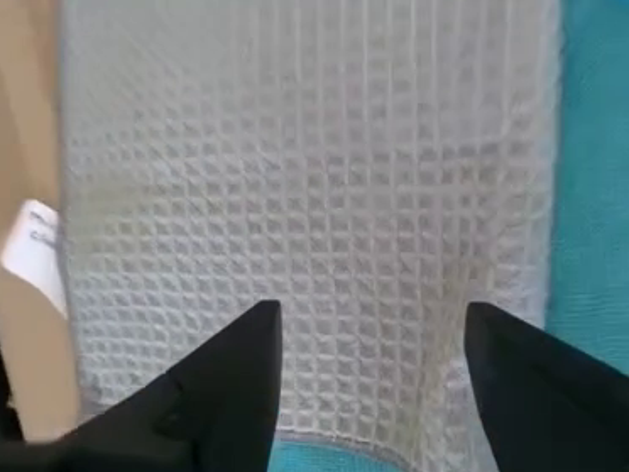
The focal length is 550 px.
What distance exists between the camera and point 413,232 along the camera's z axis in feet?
0.555

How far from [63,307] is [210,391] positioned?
0.193 m

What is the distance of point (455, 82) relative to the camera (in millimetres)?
154

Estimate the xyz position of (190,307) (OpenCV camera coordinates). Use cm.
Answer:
(-4.6, 2.6, 20.6)

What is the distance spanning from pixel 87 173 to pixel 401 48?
0.132m

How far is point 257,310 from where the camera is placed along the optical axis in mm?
99

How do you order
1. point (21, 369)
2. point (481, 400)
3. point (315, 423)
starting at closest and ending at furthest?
1. point (481, 400)
2. point (315, 423)
3. point (21, 369)

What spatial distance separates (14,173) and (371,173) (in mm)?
160

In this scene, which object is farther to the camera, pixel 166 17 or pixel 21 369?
pixel 21 369

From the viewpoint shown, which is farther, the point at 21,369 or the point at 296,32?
the point at 21,369

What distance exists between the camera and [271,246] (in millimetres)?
190

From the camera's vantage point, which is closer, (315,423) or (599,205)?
(599,205)

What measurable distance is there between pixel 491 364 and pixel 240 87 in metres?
0.132

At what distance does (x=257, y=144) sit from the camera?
18.7 cm

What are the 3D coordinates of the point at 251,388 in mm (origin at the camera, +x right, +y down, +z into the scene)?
(-9, 21, 75)

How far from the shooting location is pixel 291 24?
0.582 ft

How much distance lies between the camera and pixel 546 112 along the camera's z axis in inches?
5.60

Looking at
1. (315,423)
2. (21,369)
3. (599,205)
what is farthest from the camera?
(21,369)

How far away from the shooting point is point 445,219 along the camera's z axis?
16.3cm

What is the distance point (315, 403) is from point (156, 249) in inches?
3.24

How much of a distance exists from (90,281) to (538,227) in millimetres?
172

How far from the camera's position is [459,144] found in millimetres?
157

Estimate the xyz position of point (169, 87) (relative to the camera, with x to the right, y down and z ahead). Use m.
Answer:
(-0.052, -0.054, 0.199)
